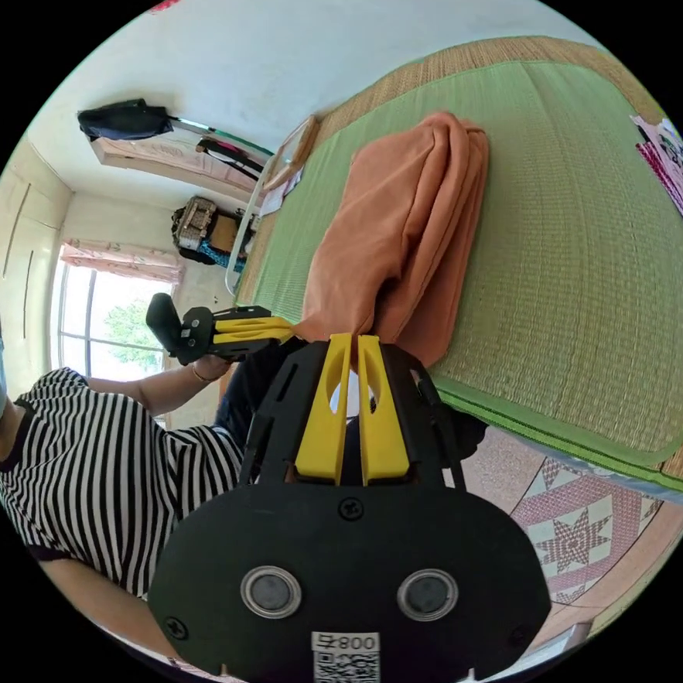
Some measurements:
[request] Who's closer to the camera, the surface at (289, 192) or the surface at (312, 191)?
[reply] The surface at (312, 191) is nearer the lens.
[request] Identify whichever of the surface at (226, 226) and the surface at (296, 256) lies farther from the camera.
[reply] The surface at (226, 226) is further.
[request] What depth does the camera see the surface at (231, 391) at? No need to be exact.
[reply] 541mm.
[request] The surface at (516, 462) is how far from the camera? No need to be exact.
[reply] I'd say 502mm.
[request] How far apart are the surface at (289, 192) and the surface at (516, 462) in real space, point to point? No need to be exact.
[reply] Best guess: 1334mm.
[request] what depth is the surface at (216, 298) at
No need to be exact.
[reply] I'd say 2805mm.
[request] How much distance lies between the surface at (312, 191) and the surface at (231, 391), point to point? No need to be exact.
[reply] The distance is about 660mm.
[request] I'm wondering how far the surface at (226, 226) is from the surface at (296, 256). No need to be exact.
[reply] I'd say 2176mm.
